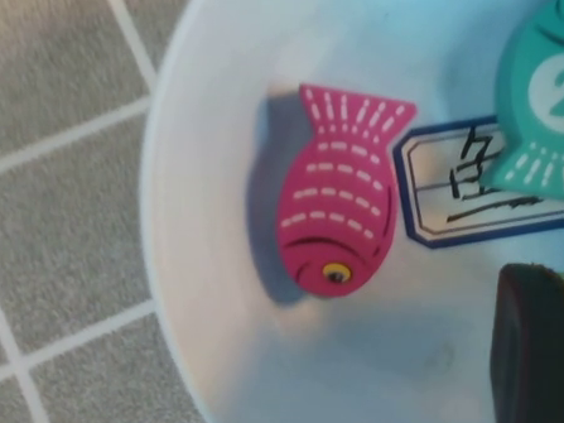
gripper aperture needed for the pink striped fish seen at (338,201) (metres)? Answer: Roughly 0.021m.
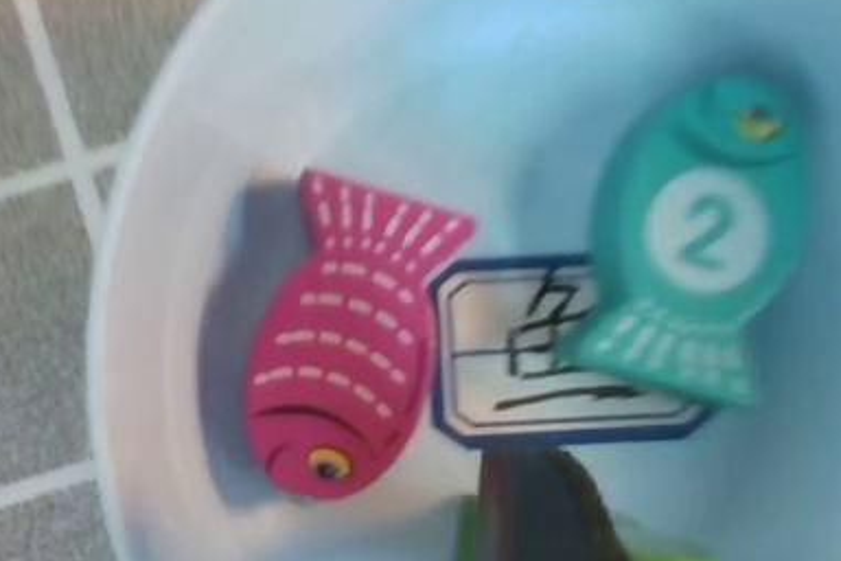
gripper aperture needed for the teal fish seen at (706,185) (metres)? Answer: Roughly 0.025m.
